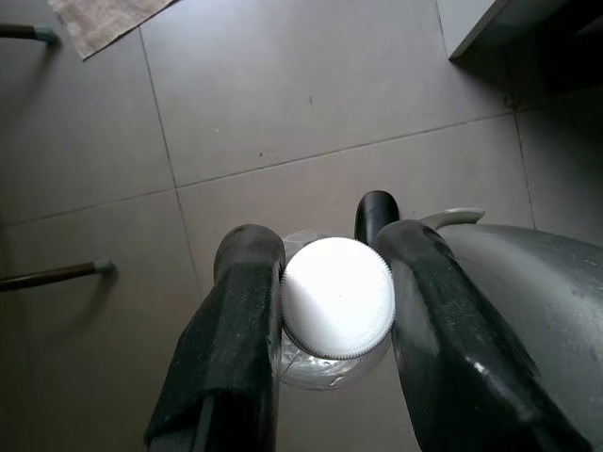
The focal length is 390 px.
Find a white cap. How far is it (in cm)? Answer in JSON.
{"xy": [337, 284], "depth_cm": 8.7}
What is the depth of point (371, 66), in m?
0.622
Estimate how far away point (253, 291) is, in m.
0.068
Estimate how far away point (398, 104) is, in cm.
62.4
